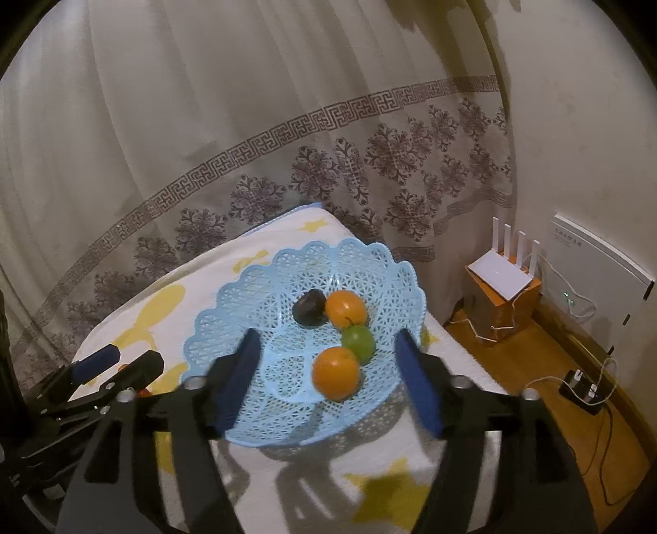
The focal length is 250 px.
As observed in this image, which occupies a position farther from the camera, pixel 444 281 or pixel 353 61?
pixel 444 281

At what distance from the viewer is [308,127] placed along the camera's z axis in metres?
0.513

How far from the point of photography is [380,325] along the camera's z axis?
21.6cm

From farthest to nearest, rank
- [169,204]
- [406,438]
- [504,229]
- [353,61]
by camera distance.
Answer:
[504,229] → [169,204] → [353,61] → [406,438]

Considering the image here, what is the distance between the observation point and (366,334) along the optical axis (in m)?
0.197

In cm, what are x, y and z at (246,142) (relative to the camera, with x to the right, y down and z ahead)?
(-17.3, -28.0, 48.6)

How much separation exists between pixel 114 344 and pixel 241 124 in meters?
0.549

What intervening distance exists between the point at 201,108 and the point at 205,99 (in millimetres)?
23

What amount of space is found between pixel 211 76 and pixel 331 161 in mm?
355

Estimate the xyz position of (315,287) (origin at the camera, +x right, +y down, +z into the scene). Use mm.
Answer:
(-12, 20, 284)

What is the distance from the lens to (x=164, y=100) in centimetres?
37.4

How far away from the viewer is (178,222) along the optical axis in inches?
20.53

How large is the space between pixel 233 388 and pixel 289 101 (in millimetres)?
570

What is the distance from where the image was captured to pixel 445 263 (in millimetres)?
803

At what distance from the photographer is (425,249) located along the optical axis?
638 mm

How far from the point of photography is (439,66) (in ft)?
1.617

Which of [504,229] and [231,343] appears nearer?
[231,343]

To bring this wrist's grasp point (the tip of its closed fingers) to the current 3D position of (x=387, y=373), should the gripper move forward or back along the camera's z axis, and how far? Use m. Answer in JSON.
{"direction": "forward", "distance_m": 0.034}

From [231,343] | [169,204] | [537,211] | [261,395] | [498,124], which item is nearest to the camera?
[261,395]

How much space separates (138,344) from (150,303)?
0.134 meters

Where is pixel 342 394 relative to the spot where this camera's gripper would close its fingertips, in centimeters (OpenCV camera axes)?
(1.1, 5.5, 4.0)

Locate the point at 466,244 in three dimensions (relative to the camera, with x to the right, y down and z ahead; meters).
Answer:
(0.511, -0.091, 0.813)

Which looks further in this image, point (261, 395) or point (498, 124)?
point (498, 124)

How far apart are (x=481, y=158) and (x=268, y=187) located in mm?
698

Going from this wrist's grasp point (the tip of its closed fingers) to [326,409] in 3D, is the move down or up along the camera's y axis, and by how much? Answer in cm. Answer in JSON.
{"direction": "down", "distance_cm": 7.0}

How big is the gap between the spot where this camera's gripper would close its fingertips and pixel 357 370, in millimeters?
57

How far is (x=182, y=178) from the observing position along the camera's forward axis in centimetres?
47.9
